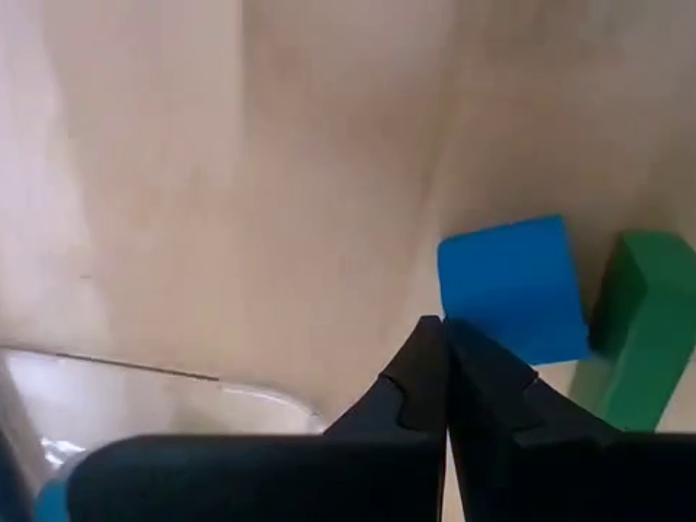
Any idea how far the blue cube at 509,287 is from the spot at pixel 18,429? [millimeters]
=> 216 millimeters.
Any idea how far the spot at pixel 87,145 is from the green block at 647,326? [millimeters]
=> 140 millimeters.
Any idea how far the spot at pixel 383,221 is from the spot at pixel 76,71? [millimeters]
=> 80 millimeters.
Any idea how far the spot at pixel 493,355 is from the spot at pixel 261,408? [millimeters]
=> 107 millimeters.
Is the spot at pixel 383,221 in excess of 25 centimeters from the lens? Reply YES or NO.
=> NO.
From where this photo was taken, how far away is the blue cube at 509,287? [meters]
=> 0.099 meters.
